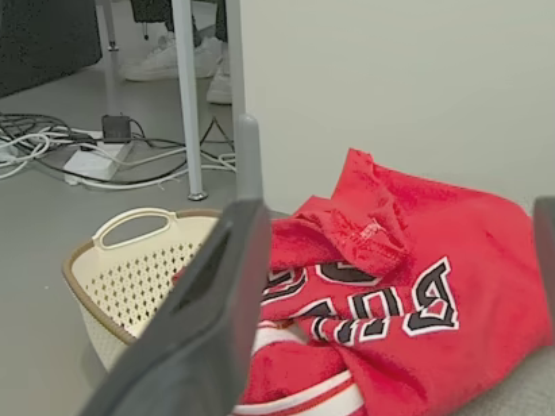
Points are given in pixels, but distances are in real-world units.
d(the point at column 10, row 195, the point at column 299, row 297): 49.6 inches.
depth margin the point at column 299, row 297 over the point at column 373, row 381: 2.4 inches.
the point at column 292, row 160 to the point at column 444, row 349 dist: 32.1 inches.
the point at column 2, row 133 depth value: 70.6 inches.
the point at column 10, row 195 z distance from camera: 58.2 inches.
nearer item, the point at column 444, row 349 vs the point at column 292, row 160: The point at column 444, row 349.
